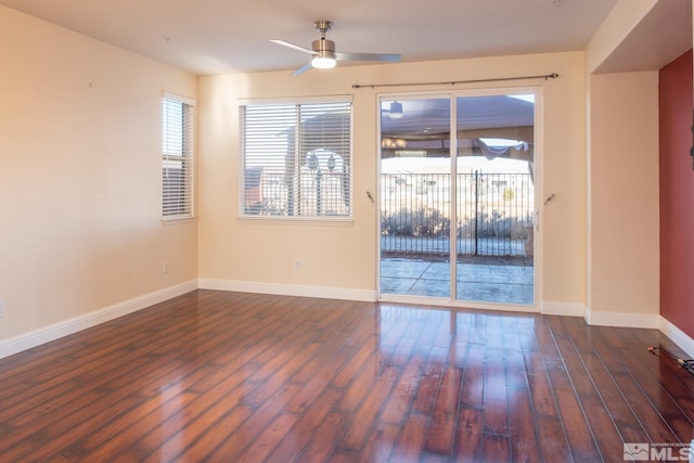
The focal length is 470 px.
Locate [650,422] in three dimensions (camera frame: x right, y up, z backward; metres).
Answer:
(1.63, -1.03, -2.51)

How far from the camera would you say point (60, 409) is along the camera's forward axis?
267 centimetres

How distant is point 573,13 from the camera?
12.1 feet

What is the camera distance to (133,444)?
230 cm

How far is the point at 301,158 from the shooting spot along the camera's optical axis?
5.63 meters

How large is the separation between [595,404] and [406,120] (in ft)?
11.6

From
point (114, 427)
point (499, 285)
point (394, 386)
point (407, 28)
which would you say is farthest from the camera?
point (499, 285)

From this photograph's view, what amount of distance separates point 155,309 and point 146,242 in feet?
2.40

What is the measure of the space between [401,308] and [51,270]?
332 centimetres

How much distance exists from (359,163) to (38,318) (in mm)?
3430

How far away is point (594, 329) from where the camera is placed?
430cm

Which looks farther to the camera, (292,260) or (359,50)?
(292,260)

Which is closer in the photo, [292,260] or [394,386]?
[394,386]

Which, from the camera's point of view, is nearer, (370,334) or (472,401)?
(472,401)

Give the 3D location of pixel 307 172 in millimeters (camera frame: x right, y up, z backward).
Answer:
(-477, 705, -5621)

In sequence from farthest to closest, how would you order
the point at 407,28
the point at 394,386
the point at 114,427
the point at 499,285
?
the point at 499,285, the point at 407,28, the point at 394,386, the point at 114,427

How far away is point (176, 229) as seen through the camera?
5551 mm

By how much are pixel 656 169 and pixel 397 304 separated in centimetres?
281

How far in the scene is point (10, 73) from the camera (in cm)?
357

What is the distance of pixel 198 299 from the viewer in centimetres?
541

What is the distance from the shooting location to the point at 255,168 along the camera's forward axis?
5.84 meters

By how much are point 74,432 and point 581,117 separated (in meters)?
4.91

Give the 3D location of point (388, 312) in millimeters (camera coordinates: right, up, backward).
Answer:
(436, -849, -4871)
